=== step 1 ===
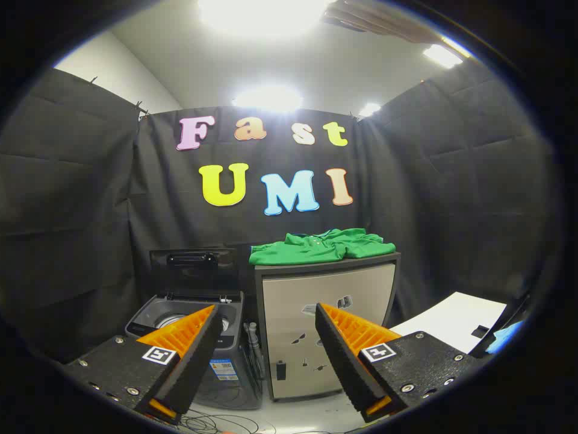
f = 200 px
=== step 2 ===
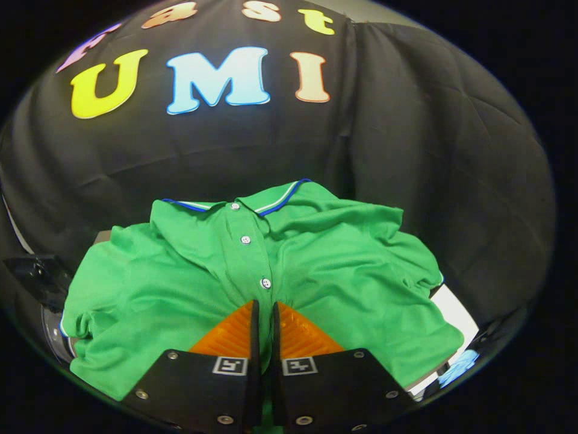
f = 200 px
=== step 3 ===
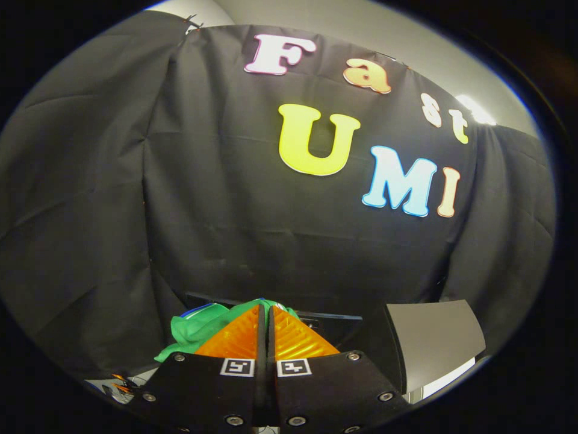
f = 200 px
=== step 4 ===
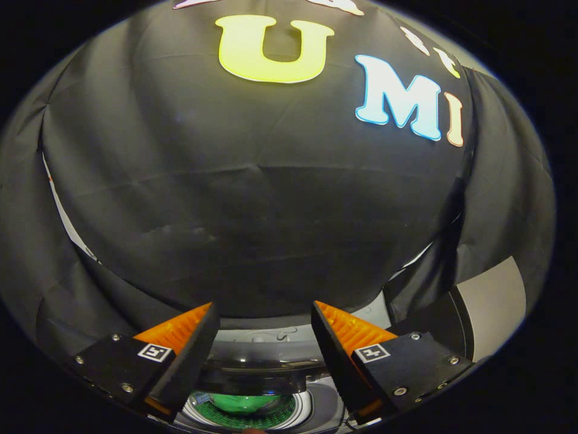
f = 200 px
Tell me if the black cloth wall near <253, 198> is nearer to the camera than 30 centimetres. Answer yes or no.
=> no
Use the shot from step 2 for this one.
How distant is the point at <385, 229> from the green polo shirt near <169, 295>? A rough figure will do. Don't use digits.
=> twenty-two centimetres
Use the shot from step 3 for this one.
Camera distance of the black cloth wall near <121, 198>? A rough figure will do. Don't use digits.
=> forty-six centimetres
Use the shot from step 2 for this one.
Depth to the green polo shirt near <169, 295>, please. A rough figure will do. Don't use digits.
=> thirteen centimetres
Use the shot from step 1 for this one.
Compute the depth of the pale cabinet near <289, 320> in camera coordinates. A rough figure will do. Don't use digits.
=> forty-six centimetres
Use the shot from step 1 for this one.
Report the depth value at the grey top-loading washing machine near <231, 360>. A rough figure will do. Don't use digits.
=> thirty-nine centimetres
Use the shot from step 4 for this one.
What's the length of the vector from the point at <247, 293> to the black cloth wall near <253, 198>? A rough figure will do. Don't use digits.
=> forty-seven centimetres
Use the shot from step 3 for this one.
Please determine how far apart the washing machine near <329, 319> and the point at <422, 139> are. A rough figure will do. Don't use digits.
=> ninety-five centimetres
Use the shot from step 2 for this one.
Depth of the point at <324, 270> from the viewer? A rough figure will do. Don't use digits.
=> sixteen centimetres
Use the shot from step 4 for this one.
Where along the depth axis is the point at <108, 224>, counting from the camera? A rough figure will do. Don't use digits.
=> thirty-seven centimetres
